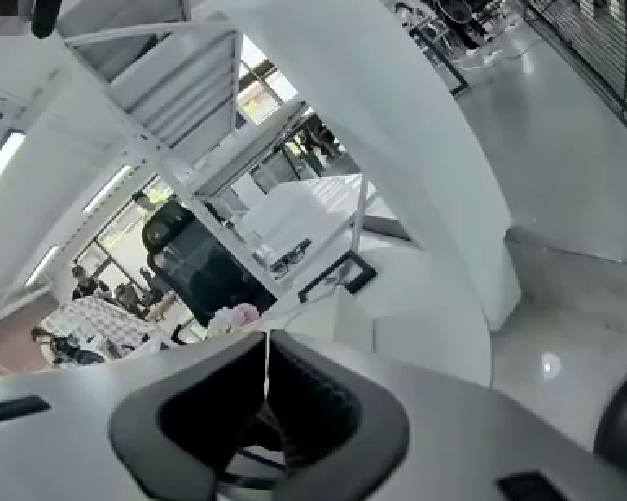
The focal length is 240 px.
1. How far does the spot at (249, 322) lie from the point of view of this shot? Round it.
19in
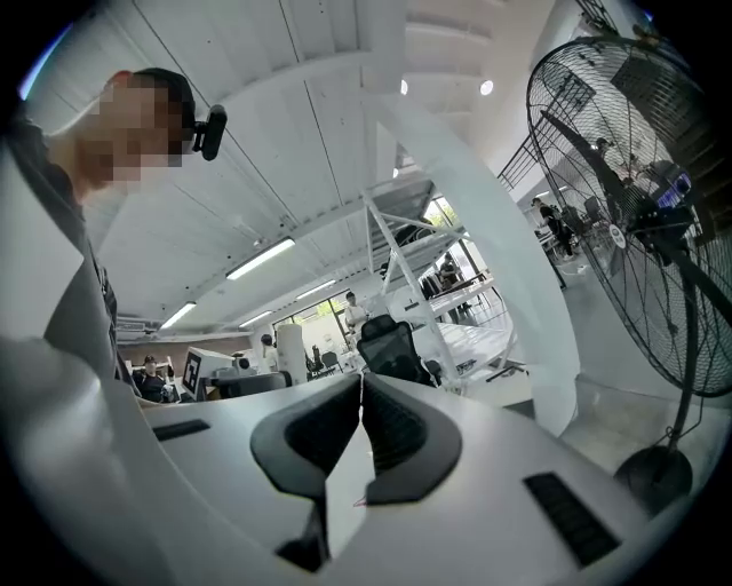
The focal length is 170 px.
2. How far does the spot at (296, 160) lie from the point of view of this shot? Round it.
60in
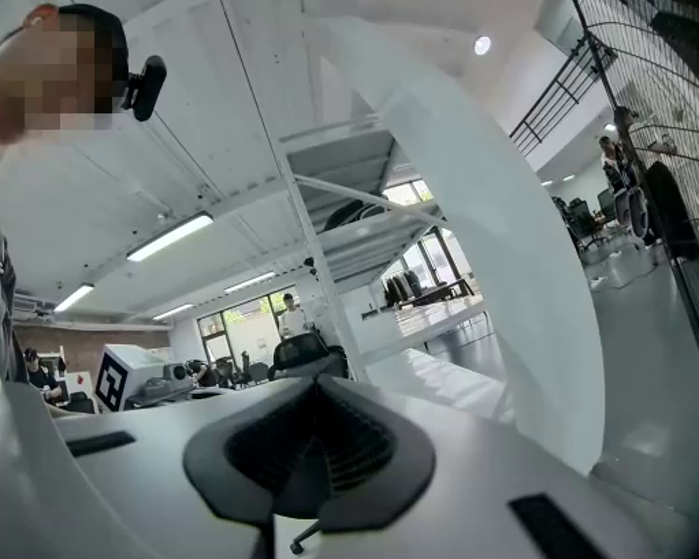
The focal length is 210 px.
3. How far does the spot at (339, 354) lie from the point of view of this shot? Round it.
47in
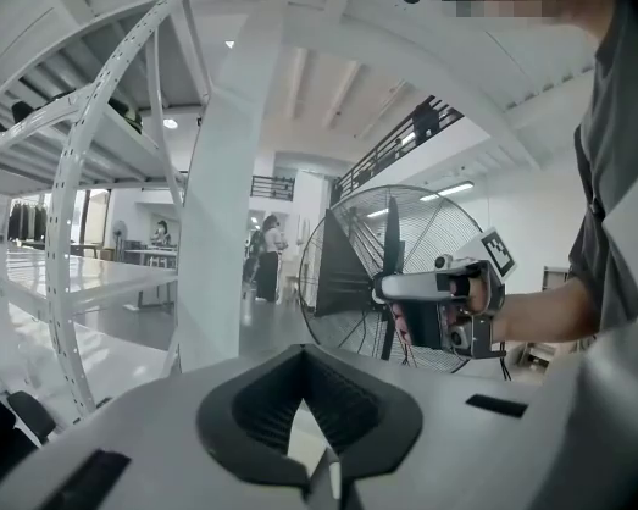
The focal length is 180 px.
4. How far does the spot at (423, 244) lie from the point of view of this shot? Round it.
24in
